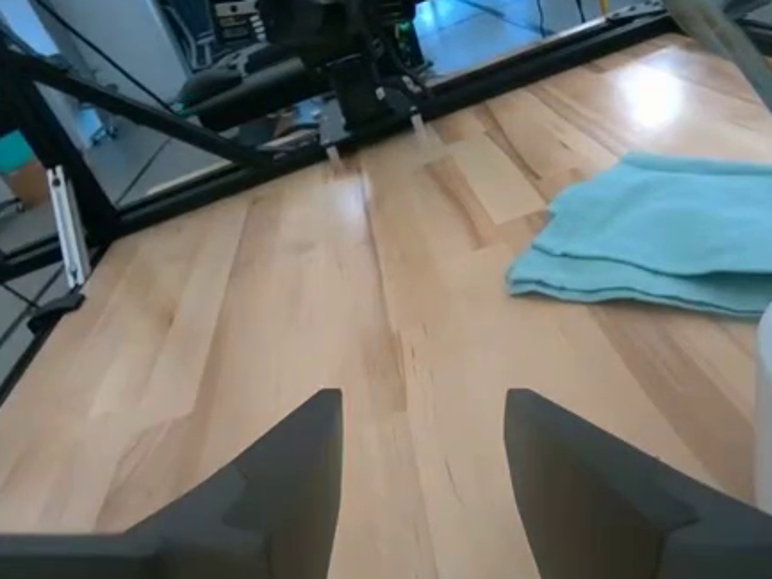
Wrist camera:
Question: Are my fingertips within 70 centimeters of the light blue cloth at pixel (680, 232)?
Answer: yep

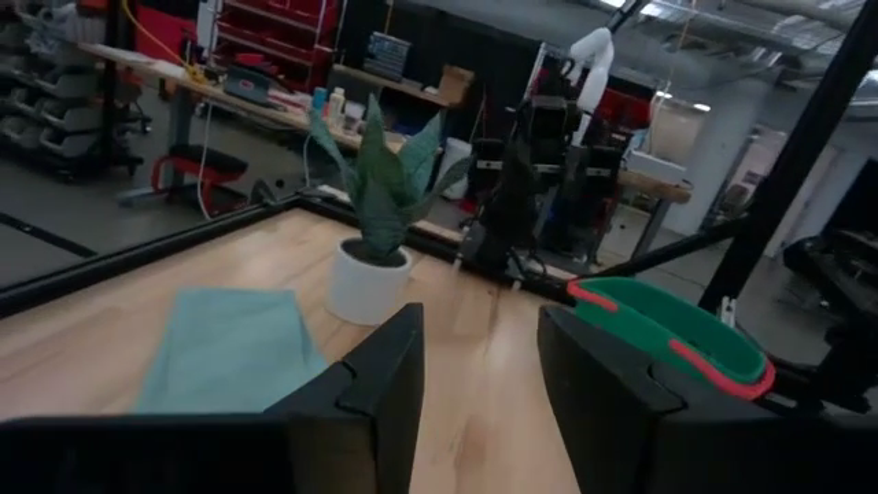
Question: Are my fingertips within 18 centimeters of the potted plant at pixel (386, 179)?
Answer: nope

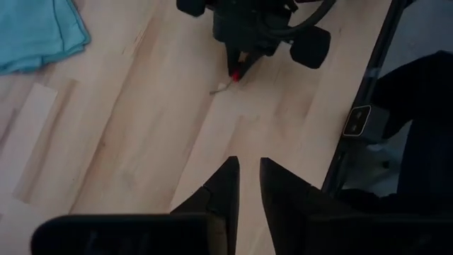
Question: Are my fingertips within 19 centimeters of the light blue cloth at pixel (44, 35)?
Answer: nope

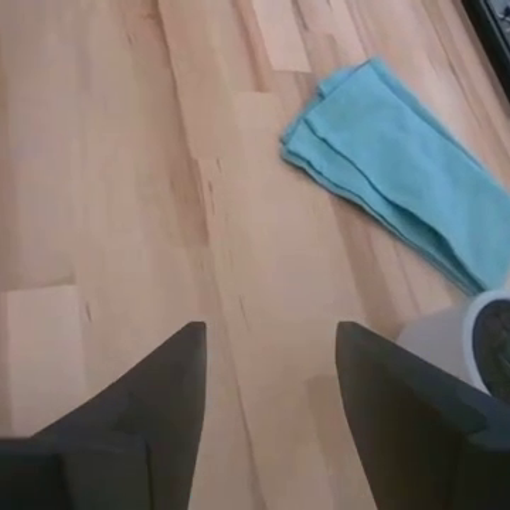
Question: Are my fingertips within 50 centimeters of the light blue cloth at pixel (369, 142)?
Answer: yep

